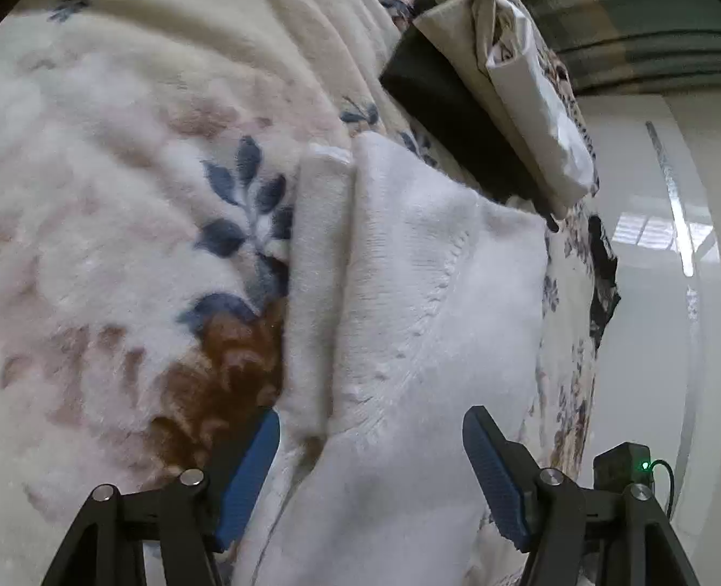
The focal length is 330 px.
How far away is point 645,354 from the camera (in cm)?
58.9

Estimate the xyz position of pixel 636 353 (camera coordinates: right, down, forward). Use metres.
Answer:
(0.704, 0.136, 0.608)

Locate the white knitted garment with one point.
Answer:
(410, 302)

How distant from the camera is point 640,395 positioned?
0.561m

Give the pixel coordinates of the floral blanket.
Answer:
(98, 200)

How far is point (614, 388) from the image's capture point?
0.618 m

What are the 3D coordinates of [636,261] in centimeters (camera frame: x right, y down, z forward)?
(76.8, -11.2, 67.7)

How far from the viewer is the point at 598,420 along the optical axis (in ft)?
2.017

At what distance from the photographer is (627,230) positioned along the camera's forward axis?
716 millimetres

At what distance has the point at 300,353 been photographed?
0.123m

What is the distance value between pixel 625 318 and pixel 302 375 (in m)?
0.898

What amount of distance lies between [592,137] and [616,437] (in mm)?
993

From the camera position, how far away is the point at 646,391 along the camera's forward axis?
555 millimetres

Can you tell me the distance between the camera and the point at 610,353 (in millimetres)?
656
